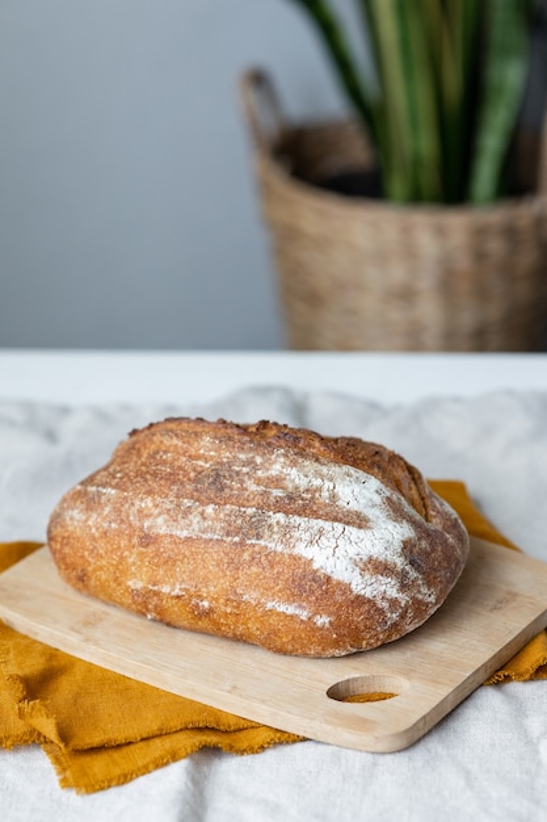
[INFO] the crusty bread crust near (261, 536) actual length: 0.223 m
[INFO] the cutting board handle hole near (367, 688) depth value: 0.943 m
